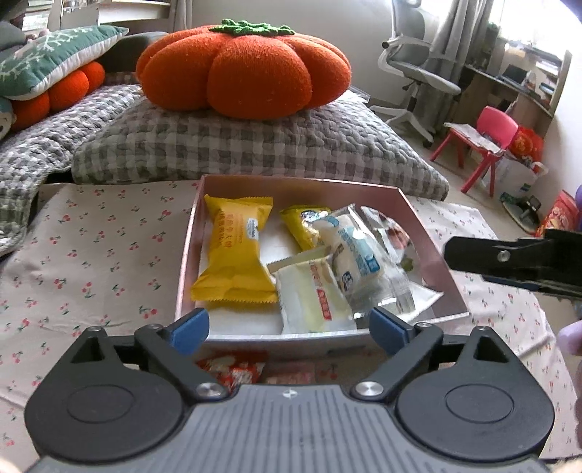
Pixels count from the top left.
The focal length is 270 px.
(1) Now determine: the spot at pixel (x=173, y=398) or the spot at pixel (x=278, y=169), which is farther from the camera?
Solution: spot at pixel (x=278, y=169)
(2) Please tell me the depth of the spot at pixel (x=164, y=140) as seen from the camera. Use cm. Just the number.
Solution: 33
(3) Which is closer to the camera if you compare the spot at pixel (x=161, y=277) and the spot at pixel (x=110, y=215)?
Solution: spot at pixel (x=161, y=277)
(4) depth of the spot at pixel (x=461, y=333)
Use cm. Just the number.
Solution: 25
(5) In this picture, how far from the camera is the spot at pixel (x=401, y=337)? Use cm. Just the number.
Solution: 10
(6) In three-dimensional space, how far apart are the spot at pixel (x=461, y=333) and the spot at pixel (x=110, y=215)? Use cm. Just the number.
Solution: 45
